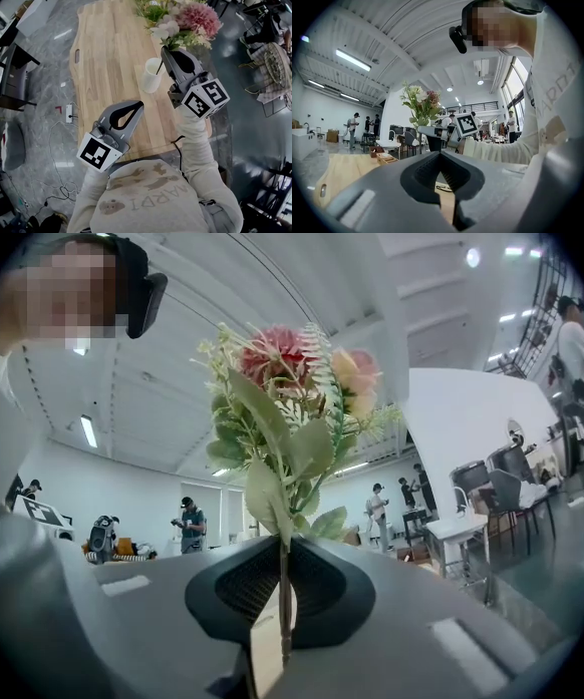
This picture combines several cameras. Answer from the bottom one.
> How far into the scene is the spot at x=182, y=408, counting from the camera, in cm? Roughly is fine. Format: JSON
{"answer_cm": 202}
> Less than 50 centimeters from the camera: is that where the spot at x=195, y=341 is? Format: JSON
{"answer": false}
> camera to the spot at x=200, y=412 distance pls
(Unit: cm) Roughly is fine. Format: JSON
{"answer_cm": 221}
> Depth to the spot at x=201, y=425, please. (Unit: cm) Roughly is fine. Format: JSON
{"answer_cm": 251}
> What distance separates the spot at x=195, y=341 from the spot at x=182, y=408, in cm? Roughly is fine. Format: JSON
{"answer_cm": 120}
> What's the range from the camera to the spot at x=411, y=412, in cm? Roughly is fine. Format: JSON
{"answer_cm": 212}
